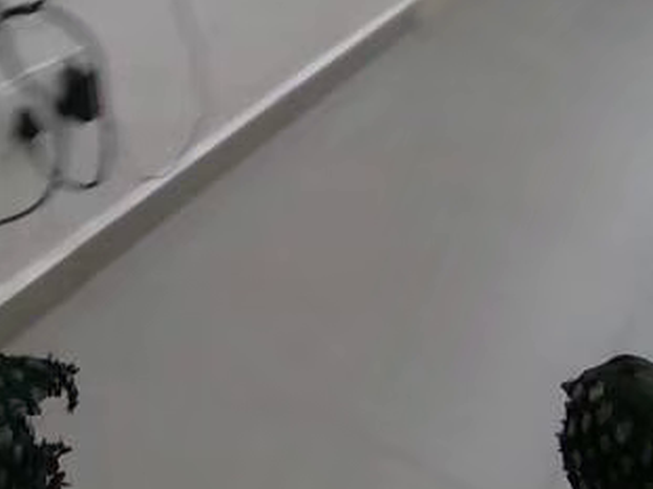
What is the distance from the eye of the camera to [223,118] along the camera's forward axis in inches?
52.49

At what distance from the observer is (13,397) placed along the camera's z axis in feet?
0.285

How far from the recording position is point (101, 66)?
3.484 ft

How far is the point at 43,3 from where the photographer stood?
0.942 meters

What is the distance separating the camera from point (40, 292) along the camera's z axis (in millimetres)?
1092

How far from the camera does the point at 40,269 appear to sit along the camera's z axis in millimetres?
1081

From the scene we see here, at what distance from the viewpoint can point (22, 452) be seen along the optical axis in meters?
0.085

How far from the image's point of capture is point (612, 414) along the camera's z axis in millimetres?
92

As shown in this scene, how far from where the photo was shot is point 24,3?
0.918 m
